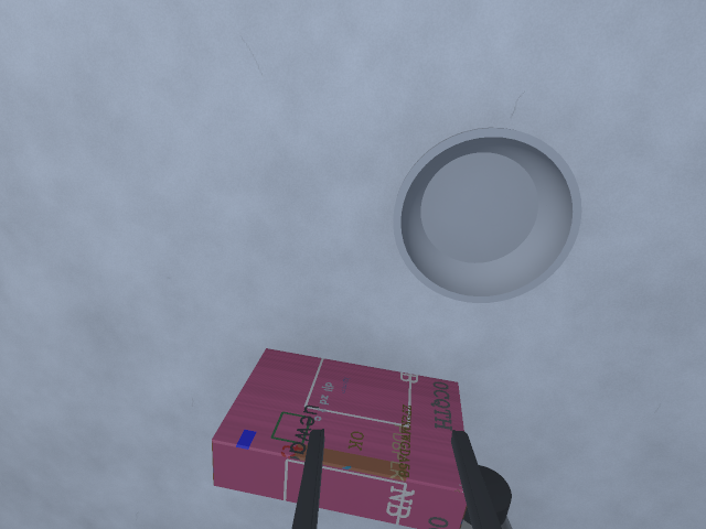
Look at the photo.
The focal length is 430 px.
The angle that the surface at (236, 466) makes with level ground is 0 deg.
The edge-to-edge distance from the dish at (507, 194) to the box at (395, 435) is 6.1 centimeters.
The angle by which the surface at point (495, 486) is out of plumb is 0 deg.
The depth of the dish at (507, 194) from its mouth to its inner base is 2.0 centimeters.
